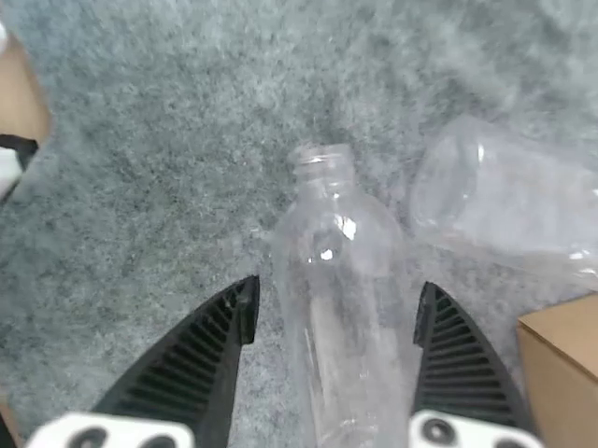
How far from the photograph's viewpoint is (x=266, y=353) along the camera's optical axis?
16.1 cm

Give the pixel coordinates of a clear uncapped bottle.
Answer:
(338, 281)

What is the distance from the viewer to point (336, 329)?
15.6 centimetres

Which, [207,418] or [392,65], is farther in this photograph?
[392,65]

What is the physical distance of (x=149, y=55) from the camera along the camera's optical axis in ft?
0.45

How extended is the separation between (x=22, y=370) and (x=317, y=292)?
0.11 m

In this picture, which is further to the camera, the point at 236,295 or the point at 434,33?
the point at 434,33

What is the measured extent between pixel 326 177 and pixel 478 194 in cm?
5.7

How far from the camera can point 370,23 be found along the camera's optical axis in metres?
0.14

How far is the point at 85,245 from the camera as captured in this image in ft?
0.48

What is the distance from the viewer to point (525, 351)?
16.5 centimetres

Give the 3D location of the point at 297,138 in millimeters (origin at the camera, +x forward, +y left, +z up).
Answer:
(146, 3, 30)

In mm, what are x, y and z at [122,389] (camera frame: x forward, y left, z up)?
(83, 36, -32)

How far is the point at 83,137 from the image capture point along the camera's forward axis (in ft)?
0.46

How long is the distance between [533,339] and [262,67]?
13.9 cm

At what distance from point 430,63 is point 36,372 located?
0.18 m

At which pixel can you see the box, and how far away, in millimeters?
(561,365), 146 millimeters

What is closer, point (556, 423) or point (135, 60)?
point (135, 60)

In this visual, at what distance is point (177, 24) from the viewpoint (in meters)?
0.14
